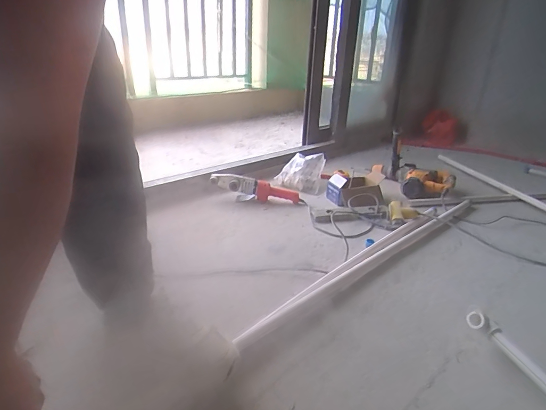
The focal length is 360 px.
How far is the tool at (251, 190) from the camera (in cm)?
135.2
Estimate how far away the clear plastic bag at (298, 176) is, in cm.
149.6
